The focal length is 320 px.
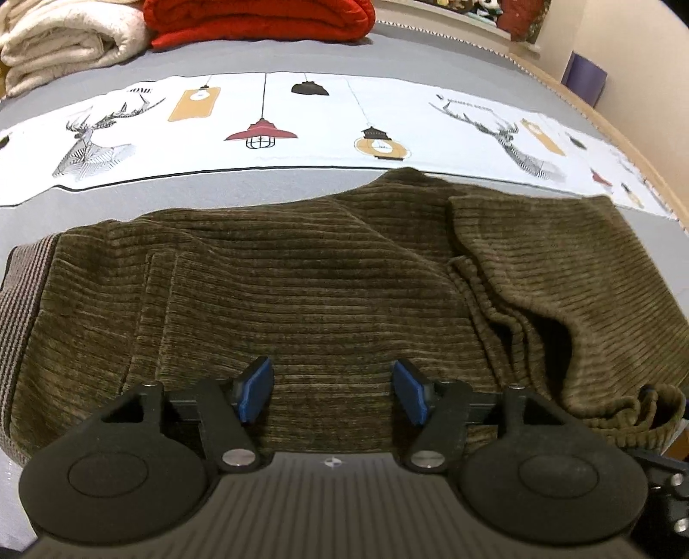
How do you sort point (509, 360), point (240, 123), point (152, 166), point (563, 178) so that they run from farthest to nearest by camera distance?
1. point (563, 178)
2. point (240, 123)
3. point (152, 166)
4. point (509, 360)

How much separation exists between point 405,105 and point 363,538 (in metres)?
0.518

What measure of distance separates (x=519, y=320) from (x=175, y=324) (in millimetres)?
213

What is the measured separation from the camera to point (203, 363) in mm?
162

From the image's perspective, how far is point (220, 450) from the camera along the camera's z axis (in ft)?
0.203

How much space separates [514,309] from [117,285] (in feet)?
0.847

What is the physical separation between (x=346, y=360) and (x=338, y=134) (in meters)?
0.276

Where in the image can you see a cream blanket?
(64, 43)

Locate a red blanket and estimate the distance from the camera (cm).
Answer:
(258, 16), 56.8 cm

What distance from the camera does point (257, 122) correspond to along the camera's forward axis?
34.5cm

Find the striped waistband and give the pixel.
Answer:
(21, 301)

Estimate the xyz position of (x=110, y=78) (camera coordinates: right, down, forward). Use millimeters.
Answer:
(-495, -460, 458)

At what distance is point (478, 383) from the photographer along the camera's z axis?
7.17 inches

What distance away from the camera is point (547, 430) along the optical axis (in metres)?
0.062

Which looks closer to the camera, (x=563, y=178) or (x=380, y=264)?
(x=380, y=264)

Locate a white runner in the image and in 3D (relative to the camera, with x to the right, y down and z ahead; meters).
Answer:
[301,125], at (-0.041, -0.194, 0.349)

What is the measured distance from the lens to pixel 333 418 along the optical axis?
162mm

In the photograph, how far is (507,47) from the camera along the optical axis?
1058mm

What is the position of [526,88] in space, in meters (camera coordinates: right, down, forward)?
(0.609, -0.637, 0.747)

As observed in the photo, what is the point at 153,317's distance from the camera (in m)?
0.164

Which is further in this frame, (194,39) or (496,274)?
(194,39)
